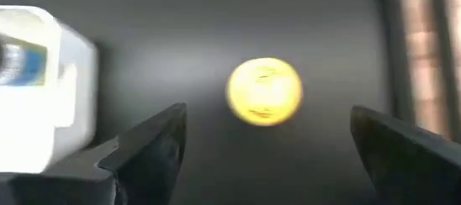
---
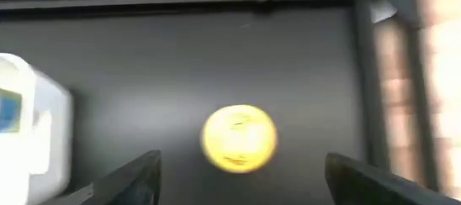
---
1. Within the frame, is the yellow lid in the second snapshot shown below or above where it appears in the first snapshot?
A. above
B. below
B
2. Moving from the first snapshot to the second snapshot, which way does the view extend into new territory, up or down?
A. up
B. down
A
